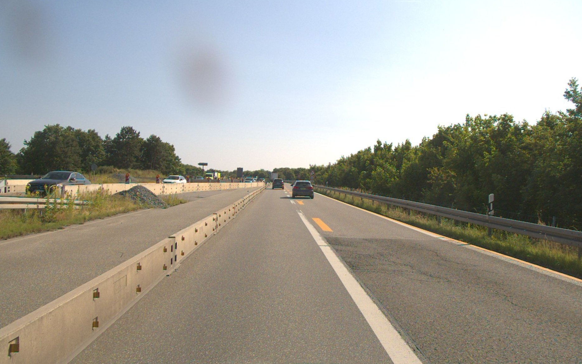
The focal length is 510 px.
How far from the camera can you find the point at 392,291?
6976mm

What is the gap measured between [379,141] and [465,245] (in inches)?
2015

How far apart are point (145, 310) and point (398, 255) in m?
6.20

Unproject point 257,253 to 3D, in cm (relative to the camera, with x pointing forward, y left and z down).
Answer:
(1035, 69, 139)

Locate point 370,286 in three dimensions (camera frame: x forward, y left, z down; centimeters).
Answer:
(720, -113, 142)

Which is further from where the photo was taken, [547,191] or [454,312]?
[547,191]

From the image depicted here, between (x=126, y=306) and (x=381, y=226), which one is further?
(x=381, y=226)

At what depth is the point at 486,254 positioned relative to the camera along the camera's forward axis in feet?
37.3

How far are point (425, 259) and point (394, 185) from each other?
2855 centimetres

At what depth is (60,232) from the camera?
1363 cm

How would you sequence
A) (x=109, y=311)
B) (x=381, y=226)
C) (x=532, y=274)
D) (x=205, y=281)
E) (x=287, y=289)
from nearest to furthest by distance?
(x=109, y=311) < (x=287, y=289) < (x=205, y=281) < (x=532, y=274) < (x=381, y=226)

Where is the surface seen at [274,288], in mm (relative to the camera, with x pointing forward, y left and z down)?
(7033, 231, 1404)

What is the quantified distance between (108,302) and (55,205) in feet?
44.1

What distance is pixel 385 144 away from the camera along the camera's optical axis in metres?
63.3

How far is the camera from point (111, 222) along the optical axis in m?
16.9

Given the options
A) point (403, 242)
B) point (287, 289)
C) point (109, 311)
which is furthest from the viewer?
point (403, 242)

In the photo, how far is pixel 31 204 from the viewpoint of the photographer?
617 inches

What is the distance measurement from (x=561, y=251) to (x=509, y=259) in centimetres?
120

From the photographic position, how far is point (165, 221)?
17.7 m

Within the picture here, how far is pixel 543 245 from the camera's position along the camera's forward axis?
1293cm

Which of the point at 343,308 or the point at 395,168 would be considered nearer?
the point at 343,308

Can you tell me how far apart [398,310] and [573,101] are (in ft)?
49.8

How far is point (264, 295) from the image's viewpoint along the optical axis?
663cm
